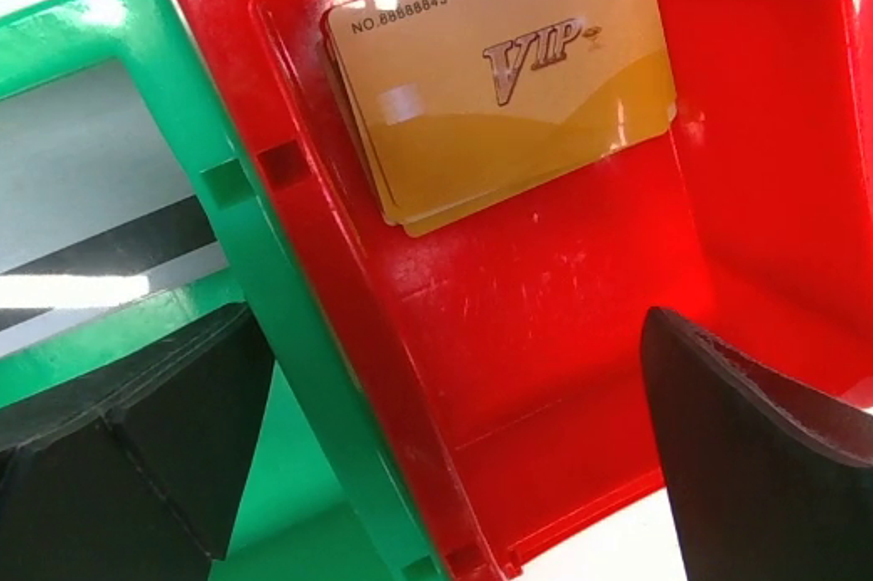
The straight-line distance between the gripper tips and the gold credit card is 2.5 in.
